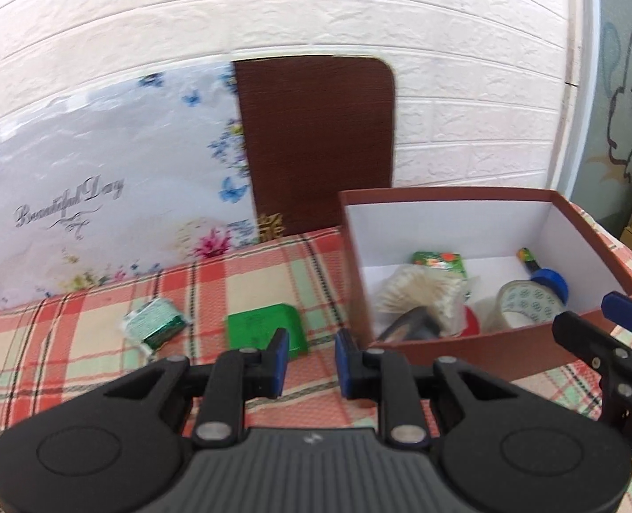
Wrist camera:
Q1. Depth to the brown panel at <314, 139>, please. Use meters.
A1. 0.391 meters

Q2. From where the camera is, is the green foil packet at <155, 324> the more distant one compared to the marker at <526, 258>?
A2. no

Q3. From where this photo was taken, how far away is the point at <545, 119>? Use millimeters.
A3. 524 millimeters

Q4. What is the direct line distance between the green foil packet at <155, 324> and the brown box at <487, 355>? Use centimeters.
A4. 29.1 centimeters

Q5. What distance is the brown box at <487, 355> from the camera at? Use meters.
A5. 0.209 meters

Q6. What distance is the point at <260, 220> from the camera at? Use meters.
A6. 0.426 meters

